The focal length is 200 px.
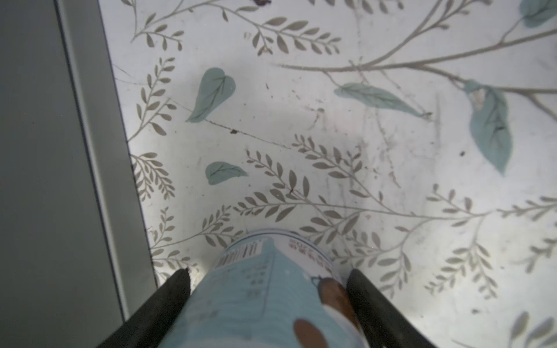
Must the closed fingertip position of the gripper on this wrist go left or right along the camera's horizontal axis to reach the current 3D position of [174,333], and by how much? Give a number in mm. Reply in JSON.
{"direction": "left", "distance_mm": 27}

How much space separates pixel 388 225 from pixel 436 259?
0.026 m

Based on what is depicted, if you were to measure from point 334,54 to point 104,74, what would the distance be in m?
0.123

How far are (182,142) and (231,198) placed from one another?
40 mm

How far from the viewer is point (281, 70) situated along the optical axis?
97 mm

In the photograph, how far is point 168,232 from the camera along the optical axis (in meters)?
0.113

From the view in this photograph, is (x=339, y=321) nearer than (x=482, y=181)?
Yes

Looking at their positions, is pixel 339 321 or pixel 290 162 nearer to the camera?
pixel 339 321

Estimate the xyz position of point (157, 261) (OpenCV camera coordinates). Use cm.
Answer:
(-6.5, 5.0, 11.5)

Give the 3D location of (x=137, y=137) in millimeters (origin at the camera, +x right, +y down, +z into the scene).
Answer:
(-75, -18, 113)

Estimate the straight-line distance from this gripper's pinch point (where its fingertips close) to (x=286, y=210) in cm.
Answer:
3.3

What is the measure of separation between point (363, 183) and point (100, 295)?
0.131 metres

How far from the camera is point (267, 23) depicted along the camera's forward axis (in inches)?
3.82

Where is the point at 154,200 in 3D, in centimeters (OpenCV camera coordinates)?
(-6.6, 1.7, 11.3)

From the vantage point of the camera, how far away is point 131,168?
11.4 cm

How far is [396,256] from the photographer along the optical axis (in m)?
0.094

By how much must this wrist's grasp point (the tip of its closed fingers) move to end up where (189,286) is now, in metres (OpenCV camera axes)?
(-0.036, 0.001, -0.003)

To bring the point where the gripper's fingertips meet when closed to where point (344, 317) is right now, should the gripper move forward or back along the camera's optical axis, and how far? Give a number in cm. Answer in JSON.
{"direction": "back", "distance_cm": 2.5}

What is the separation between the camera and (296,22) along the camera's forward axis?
0.095 meters

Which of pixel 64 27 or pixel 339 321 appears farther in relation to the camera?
pixel 64 27

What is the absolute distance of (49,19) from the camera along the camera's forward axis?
0.089 meters

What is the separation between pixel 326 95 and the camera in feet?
0.311

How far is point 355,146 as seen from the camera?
9.4cm

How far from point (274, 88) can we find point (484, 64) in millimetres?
91

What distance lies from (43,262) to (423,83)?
0.555 ft
